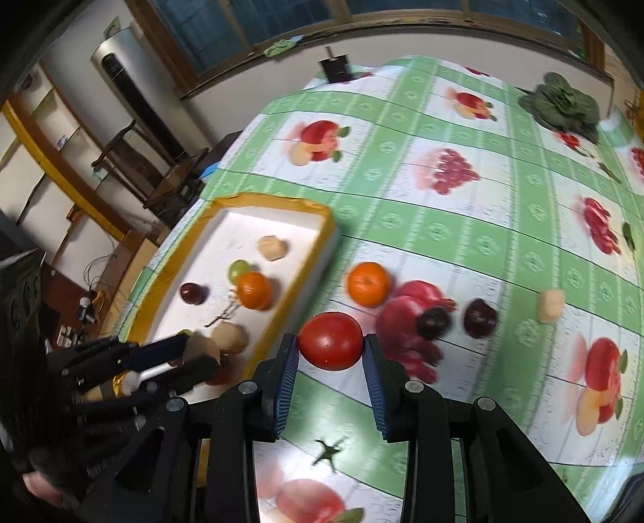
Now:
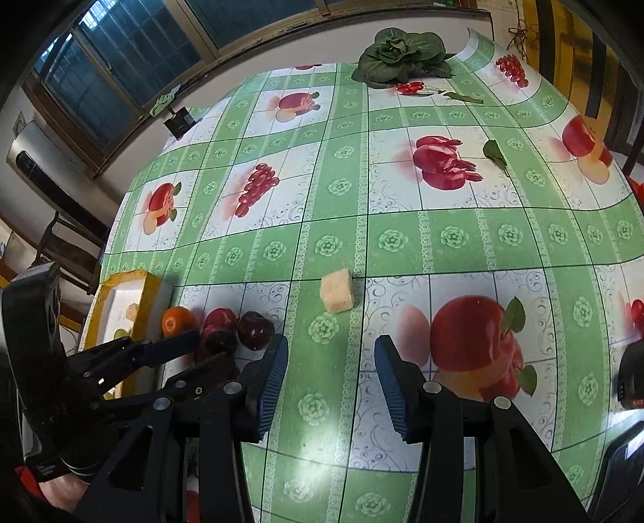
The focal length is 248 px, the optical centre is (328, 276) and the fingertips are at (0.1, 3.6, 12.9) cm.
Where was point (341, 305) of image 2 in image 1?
[553, 319]
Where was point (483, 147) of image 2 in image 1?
[622, 227]
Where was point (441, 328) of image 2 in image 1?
[593, 356]
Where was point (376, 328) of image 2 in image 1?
[561, 343]
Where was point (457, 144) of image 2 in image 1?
[607, 215]
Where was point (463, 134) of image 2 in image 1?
[610, 207]
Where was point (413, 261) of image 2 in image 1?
[585, 300]
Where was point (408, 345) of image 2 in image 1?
[575, 362]
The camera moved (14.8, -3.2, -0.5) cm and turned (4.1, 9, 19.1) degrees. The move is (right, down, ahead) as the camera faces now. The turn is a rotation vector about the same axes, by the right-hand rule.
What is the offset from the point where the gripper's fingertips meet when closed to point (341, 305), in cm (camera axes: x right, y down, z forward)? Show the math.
Match in image 1: (553, 319)
Lens distortion: too large to triangulate
Depth by eye ≈ 16.1 cm
Right of the camera = (x − centre x) × depth / focal length = (341 − 328) × 16.1 / 248 = 0.8 cm
Down from the camera = (y − centre y) × depth / focal length = (305 − 276) × 16.1 / 248 = 1.9 cm
Offset = (right, down, depth) − fingertips = (0.8, 1.9, 16.1) − (0.1, 3.6, 12.9) = (0.7, -1.7, 3.2) cm
Between the fingers? no
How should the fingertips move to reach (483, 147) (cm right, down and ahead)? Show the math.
Match in image 1: (622, 227)
Lens distortion: too large to triangulate
Depth by eye ≈ 20.0 cm
Right of the camera ≈ 16.5 cm
Down from the camera ≈ -13.8 cm
Offset = (right, down, depth) − fingertips = (16.5, -13.8, 20.0) − (0.1, 3.6, 12.9) = (16.4, -17.4, 7.1) cm
Between the fingers? no
